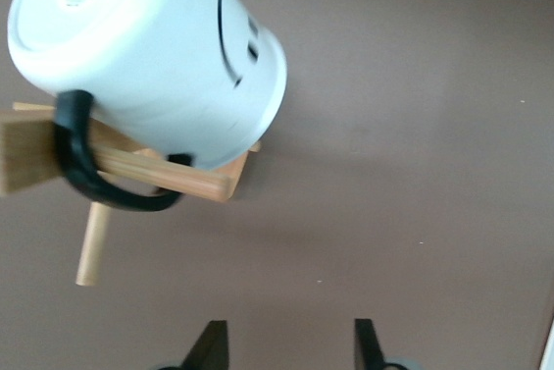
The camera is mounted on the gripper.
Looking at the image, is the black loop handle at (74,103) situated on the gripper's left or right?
Left.

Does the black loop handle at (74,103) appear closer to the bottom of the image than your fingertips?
No.

